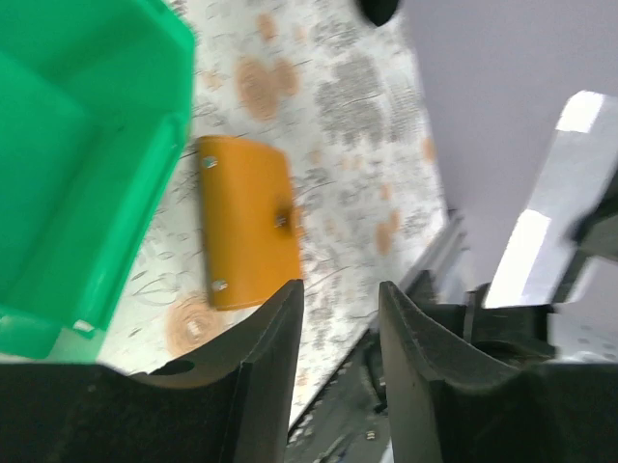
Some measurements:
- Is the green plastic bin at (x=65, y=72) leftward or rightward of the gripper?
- Left
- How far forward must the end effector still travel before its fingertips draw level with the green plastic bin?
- 8.0 centimeters
